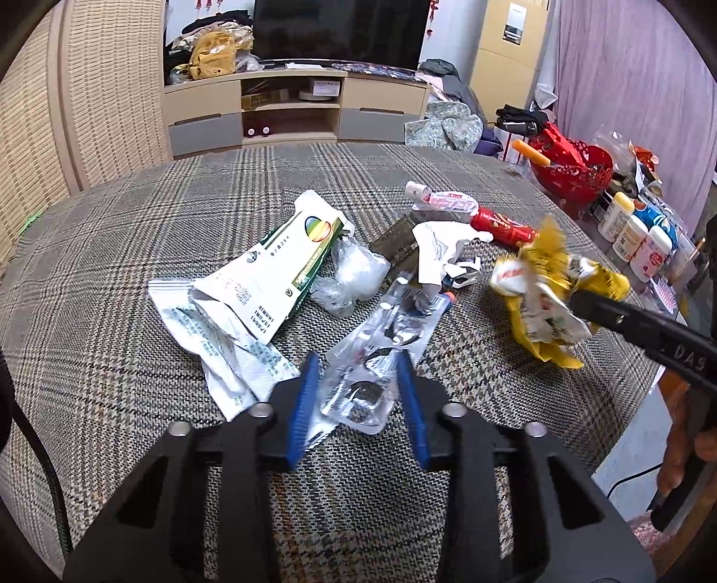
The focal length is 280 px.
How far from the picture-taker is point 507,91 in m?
1.29

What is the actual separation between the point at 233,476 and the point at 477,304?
21.0 centimetres

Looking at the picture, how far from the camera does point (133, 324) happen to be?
0.508 ft

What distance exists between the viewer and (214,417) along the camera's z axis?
128 millimetres

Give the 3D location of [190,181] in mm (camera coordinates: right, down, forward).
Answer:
(-223, -142, 296)

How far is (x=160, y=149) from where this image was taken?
2.228ft

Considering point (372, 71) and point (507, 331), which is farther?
point (372, 71)

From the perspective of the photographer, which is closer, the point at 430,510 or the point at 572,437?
the point at 430,510

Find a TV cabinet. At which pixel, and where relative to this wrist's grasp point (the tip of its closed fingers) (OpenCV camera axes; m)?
(291,112), offset (-0.368, -1.004, 1.134)

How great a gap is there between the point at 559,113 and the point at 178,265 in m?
2.33

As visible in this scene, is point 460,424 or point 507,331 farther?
point 507,331

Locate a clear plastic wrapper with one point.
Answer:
(386, 332)

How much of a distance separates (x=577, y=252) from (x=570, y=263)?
24.3 cm

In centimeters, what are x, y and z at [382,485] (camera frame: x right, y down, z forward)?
(1.2, 10.2, 11.8)

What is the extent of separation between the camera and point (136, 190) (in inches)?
10.95

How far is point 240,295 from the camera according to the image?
138 mm

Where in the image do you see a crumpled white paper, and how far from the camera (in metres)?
(435,247), 0.173 metres

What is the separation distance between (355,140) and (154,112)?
1055mm

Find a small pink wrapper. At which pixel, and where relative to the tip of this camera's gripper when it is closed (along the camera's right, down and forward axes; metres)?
[444, 202], offset (0.089, -0.125, 0.137)

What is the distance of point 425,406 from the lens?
0.266 feet

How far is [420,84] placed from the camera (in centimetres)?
117.5

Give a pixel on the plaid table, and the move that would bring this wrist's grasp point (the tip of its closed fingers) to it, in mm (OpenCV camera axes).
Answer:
(135,233), offset (-239, -94, 89)
